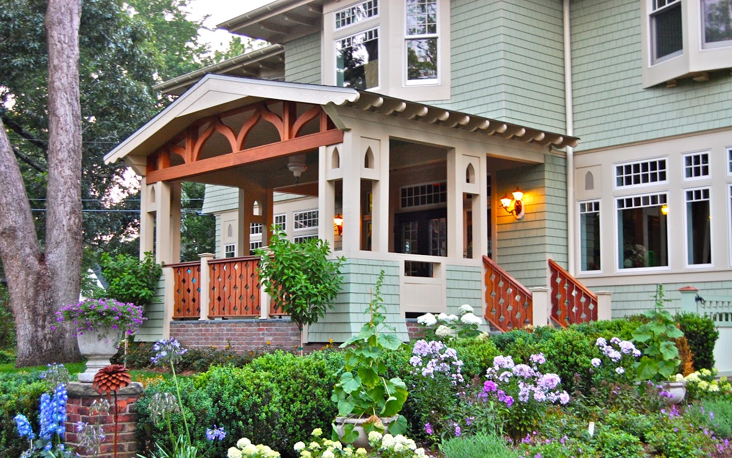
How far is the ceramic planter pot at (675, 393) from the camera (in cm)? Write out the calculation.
Endpoints: (663, 389), (686, 389)
Real span ≈ 25.2 cm
Span in pixels = 686 - 663 = 23 px
Focal length ≈ 800 px
Distance = focal length * real span / span in pixels = 800 * 25.2 / 23 = 876.5 cm
